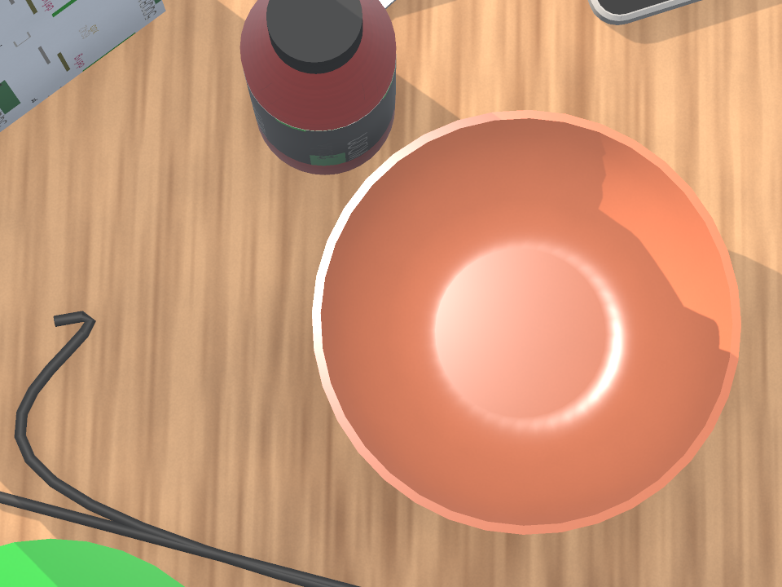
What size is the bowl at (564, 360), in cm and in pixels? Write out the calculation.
Actual span ≈ 14.5 cm
Edges: (375, 171), (677, 473)
Apparent span = √((677 - 375)² + (473 - 171)²) = 427 px
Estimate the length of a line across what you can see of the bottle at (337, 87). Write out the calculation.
Actual span ≈ 5.1 cm
Edges: (248, 87), (395, 87)
Apparent span = 395 - 248 = 147 px
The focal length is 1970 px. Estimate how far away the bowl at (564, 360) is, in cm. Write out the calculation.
Depth = focal length · actual span / apparent span = 1970 · 14.5 / 427 = 66.9 cm
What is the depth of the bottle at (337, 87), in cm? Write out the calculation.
Depth = focal length · actual span / apparent span = 1970 · 5.1 / 147 = 68.3 cm
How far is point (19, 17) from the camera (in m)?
0.637
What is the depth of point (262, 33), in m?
0.631
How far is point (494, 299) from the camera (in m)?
0.703
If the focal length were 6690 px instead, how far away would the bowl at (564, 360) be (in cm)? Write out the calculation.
Depth = focal length · actual span / apparent span = 6690 · 14.5 / 427 = 227.2 cm
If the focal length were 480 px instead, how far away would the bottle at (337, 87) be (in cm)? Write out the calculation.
Depth = focal length · actual span / apparent span = 480 · 5.1 / 147 = 16.7 cm
